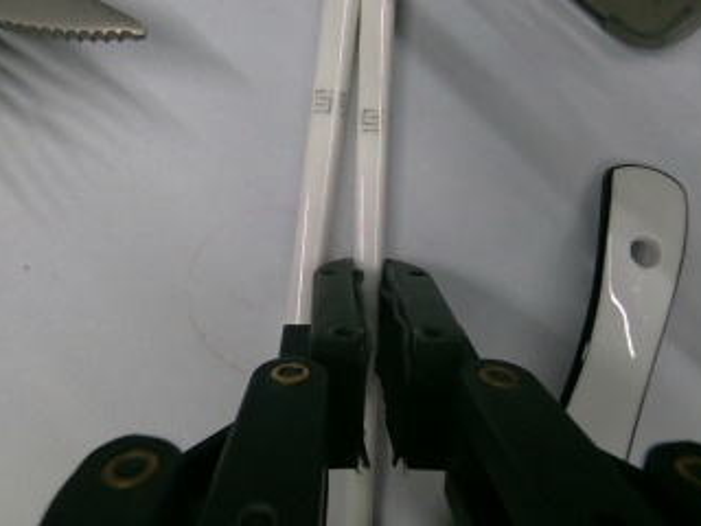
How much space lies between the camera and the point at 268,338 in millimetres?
108

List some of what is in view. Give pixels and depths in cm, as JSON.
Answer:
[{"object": "white ceramic spoon", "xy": [627, 296], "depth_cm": 9.7}]

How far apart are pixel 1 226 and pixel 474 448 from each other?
0.12 meters

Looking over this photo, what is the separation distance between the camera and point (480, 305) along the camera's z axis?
0.11m

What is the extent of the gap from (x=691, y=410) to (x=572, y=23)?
0.288 ft

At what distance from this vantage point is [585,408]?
0.09m

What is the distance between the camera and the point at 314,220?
0.11m

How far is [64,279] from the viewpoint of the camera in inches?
4.31

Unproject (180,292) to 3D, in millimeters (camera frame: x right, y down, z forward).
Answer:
(-40, 7, 109)

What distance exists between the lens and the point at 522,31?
107 mm

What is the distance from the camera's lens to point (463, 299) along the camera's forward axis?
0.353 ft

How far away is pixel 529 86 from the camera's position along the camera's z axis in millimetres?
107

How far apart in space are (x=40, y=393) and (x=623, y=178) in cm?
14.1

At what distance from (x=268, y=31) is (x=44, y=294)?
8.2cm

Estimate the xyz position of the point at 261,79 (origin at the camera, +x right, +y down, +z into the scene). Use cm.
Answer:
(-2.1, -4.2, 10.8)
